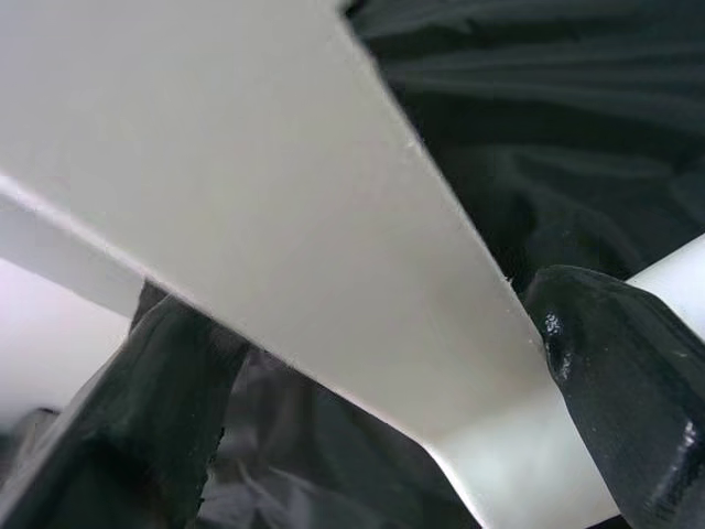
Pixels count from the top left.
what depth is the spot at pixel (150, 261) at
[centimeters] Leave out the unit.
6.1
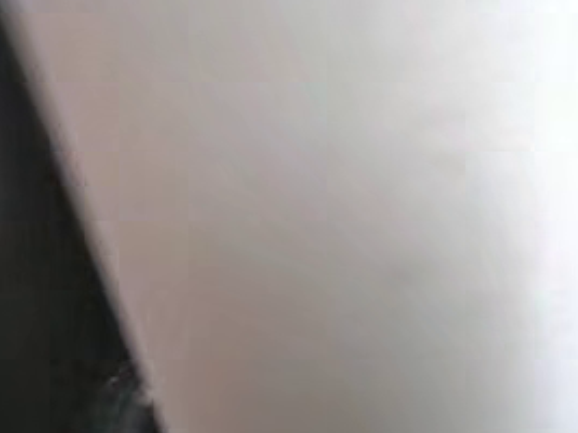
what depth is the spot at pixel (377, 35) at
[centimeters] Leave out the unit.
5.4
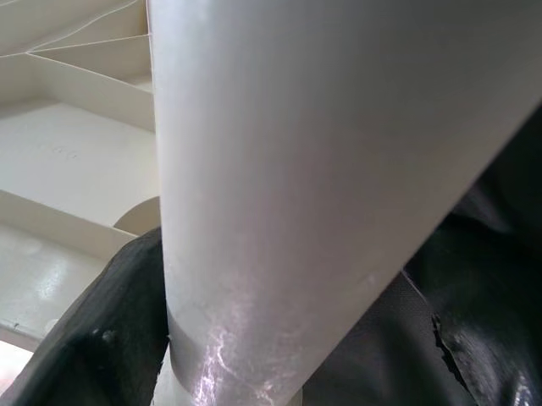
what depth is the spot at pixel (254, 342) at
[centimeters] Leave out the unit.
6.3
